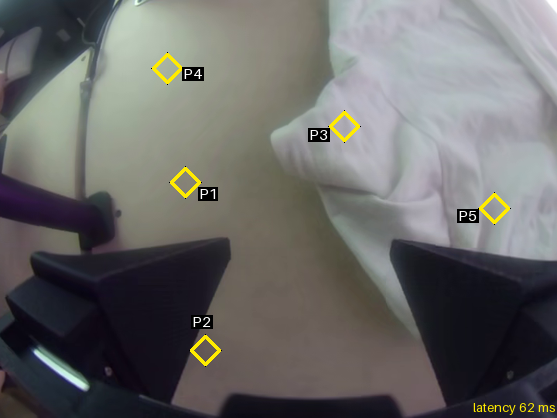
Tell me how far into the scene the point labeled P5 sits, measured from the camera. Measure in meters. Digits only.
0.157
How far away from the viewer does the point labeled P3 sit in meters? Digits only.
0.125
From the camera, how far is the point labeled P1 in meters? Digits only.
0.196
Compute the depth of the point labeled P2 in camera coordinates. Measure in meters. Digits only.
0.175
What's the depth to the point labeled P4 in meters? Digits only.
0.219
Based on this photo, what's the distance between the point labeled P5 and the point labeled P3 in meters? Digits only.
0.145
